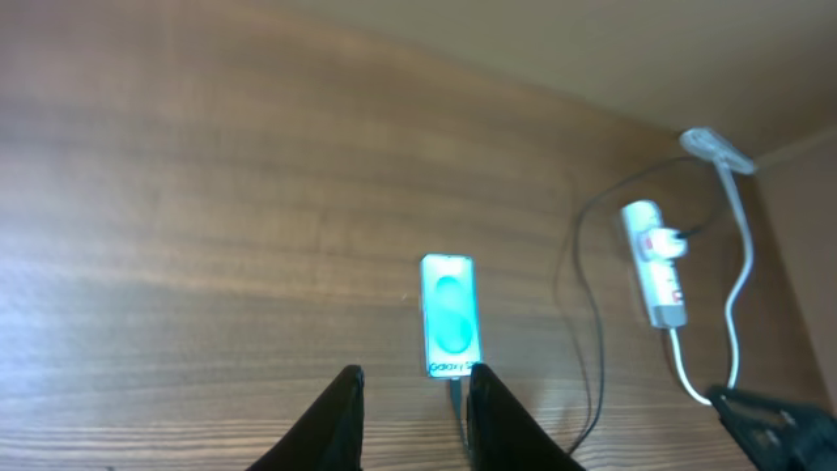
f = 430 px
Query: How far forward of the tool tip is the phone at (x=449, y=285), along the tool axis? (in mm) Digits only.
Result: 367
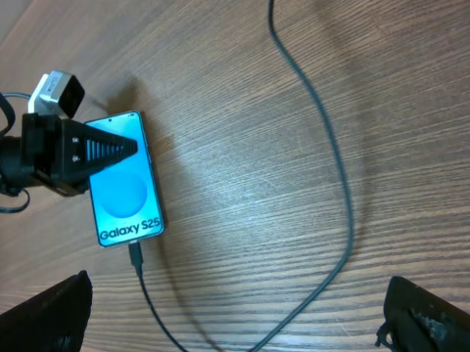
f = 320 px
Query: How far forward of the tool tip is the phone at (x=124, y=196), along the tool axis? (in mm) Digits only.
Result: 223
